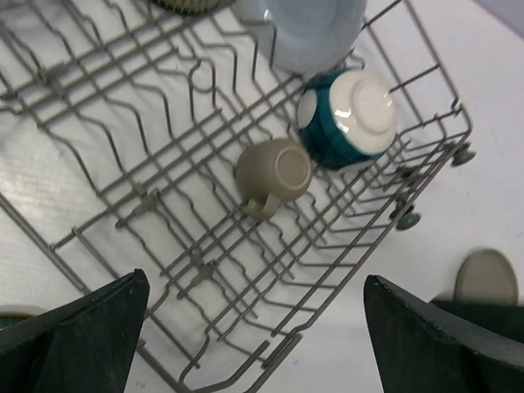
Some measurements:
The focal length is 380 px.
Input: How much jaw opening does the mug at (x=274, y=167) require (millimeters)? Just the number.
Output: 74
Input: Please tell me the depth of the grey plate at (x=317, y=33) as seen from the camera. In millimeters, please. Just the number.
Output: 371
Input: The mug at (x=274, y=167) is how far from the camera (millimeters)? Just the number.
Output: 344
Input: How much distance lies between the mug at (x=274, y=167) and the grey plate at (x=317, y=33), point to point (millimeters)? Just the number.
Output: 146
